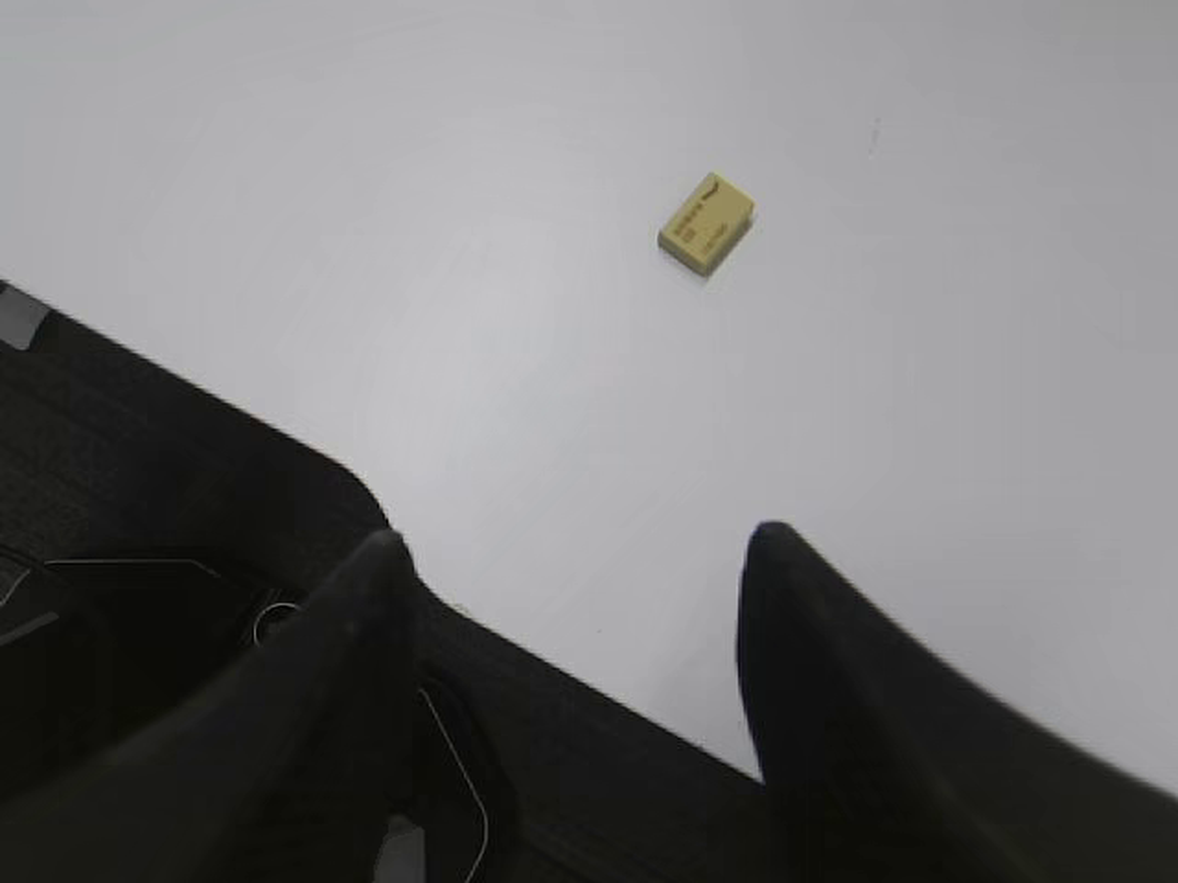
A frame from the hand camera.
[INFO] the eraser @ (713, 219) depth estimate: 13 inches
